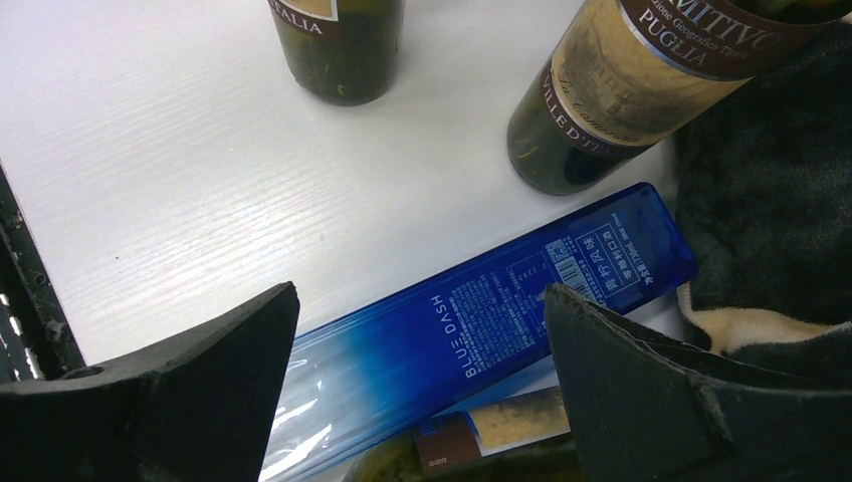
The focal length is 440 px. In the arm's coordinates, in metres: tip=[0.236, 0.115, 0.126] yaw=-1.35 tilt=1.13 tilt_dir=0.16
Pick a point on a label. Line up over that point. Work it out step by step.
Label: at (459, 437)
Going straight down, the gripper lands at: (403, 307)
Gap right in the picture ~ 0.027 m
Gap up in the picture ~ -0.059 m
Picture right, in the arm's axes = (cos(yaw), sin(yaw)) = (cos(-1.35), sin(-1.35)) = (0.219, -0.976)
Picture up, in the arm's axes = (-sin(yaw), cos(yaw)) = (0.976, 0.219)
Move = gap right * picture right + gap up * picture up = 0.027 * (0.219, -0.976) + (-0.059) * (0.976, 0.219) = (-0.052, -0.039) m
Goal = tip + move = (0.236, 0.115) + (-0.052, -0.039) = (0.184, 0.076) m
Length of the move = sqrt((-0.052)**2 + (-0.039)**2) = 0.065 m
Already lined up (within 0.02 m)? 0.065 >= 0.02, so no
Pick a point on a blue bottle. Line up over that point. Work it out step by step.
Blue bottle: at (398, 360)
Going straight down, the gripper lands at: (403, 307)
Gap right in the picture ~ -0.002 m
Gap up in the picture ~ -0.025 m
Picture right, in the arm's axes = (cos(yaw), sin(yaw)) = (cos(-1.35), sin(-1.35)) = (0.219, -0.976)
Picture up, in the arm's axes = (-sin(yaw), cos(yaw)) = (0.976, 0.219)
Move = gap right * picture right + gap up * picture up = -0.002 * (0.219, -0.976) + (-0.025) * (0.976, 0.219) = (-0.025, -0.004) m
Goal = tip + move = (0.236, 0.115) + (-0.025, -0.004) = (0.211, 0.111) m
Length of the move = sqrt((-0.025)**2 + (-0.004)**2) = 0.025 m
Already lined up (within 0.02 m)? 0.025 >= 0.02, so no
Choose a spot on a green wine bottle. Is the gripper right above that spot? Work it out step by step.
Green wine bottle: at (339, 34)
Going straight down, the gripper lands at: (403, 307)
Gap right in the picture ~ -0.036 m
Gap up in the picture ~ 0.134 m
Picture right, in the arm's axes = (cos(yaw), sin(yaw)) = (cos(-1.35), sin(-1.35)) = (0.219, -0.976)
Picture up, in the arm's axes = (-sin(yaw), cos(yaw)) = (0.976, 0.219)
Move = gap right * picture right + gap up * picture up = -0.036 * (0.219, -0.976) + 0.134 * (0.976, 0.219) = (0.123, 0.064) m
Goal = tip + move = (0.236, 0.115) + (0.123, 0.064) = (0.359, 0.179) m
Length of the move = sqrt(0.123**2 + 0.064**2) = 0.139 m
Lined up (within 0.02 m)? 0.139 >= 0.02, so no
